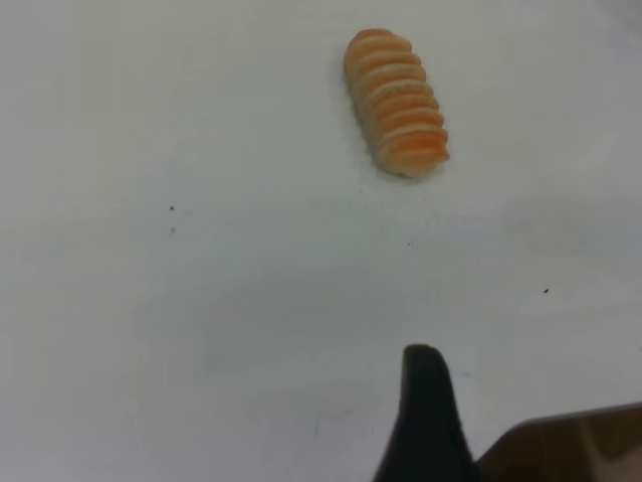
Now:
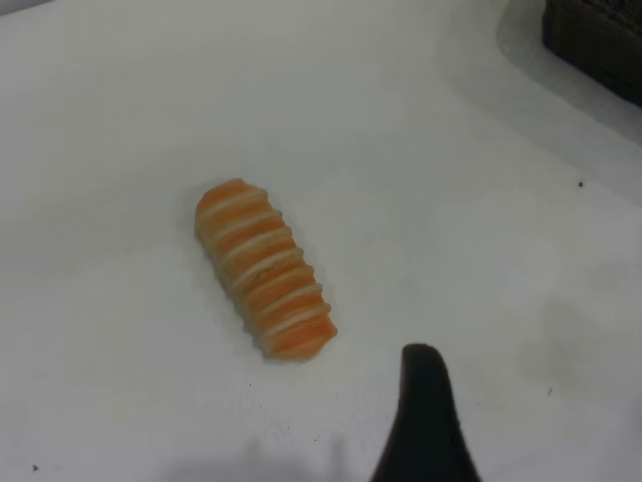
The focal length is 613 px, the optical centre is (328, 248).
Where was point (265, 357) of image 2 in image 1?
[379, 171]
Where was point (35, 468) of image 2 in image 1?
[171, 208]
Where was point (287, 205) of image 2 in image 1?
[426, 67]
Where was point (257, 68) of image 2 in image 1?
out of view
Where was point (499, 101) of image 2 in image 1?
out of view
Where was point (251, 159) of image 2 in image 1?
[402, 29]
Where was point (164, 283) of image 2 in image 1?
[306, 105]
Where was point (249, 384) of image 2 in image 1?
[360, 192]
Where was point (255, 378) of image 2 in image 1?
[367, 189]
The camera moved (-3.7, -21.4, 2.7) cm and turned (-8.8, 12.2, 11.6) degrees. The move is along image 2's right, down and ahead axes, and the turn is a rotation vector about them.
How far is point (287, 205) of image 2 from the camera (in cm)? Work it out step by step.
Same point in image 1: (426, 67)
Lens distortion: small
With the camera's turn undone = (426, 67) rotated by (8.8, -12.2, -11.6) degrees = (247, -43)
Parallax in y = -43 - 205 = -248 px
Pixels from centre = -43 - 248 = -291 px
Depth = (focal length · move down - pixels from centre · move ahead) / parallax = (613 · (-21.4) - (-291) · 2.7) / (-248) = (-13118.2 - (-785.7)) / (-248) = -12332.5 / (-248) = 49.7 cm
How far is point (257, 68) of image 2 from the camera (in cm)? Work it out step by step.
Same point in image 1: out of view, so can't triangulate
Depth by eye ≈ 53.9 cm
